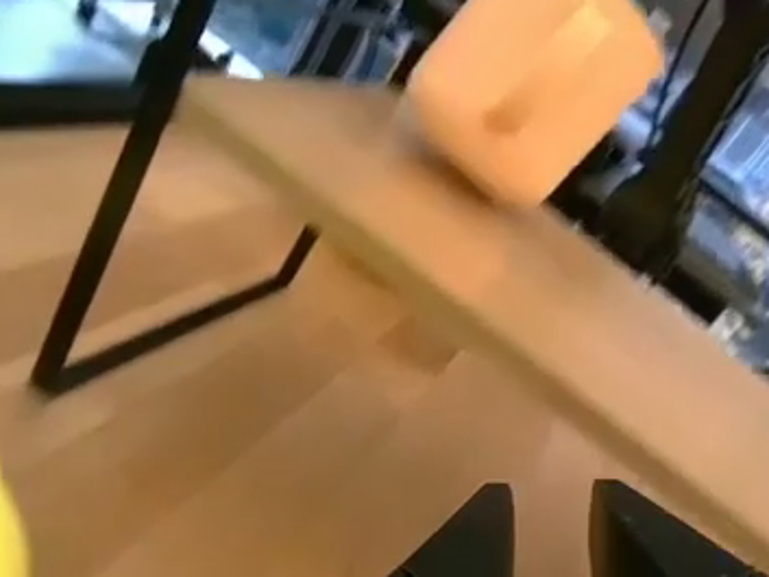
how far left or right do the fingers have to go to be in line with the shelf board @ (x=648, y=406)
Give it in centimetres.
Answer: right by 5.2
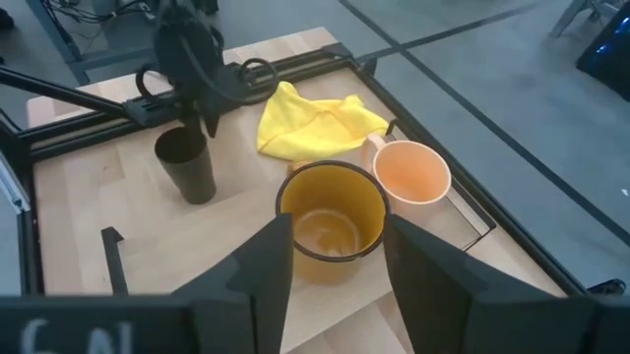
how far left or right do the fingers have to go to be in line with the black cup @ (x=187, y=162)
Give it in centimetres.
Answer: left by 20.0
